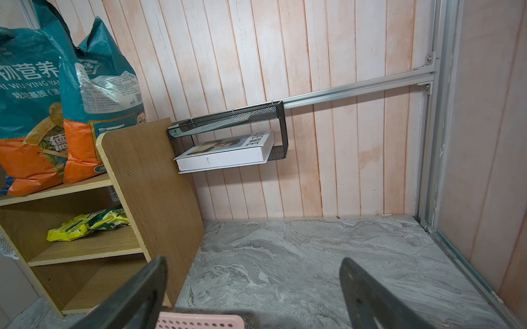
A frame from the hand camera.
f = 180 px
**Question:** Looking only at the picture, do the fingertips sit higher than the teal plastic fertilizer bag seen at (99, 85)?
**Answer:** no

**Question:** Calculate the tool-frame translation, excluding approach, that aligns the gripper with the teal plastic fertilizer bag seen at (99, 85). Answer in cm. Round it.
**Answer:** left 29 cm; up 6 cm

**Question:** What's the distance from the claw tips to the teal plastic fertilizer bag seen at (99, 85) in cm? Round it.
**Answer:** 42 cm

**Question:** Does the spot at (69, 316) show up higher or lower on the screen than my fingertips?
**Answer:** lower

